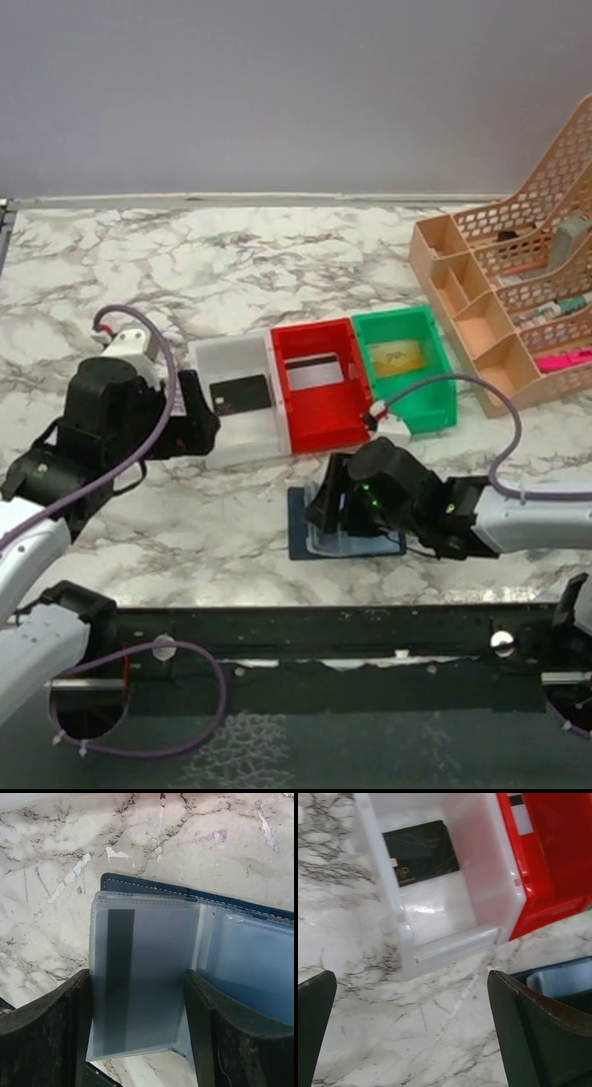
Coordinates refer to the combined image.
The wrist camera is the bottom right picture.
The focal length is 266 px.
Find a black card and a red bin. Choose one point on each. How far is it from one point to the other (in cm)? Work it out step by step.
Black card: at (420, 851), depth ≈ 28.6 cm
Red bin: at (561, 854), depth ≈ 32.0 cm
Offset in the image plane ≈ 17.1 cm
Depth offset = 32.0 − 28.6 = 3.4 cm
Straight-line distance = √(offset in the image plane² + depth offset²) = √(17.1² + 3.4²) = 17.4 cm
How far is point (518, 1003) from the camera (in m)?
0.104
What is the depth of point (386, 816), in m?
0.277
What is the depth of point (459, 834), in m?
0.290
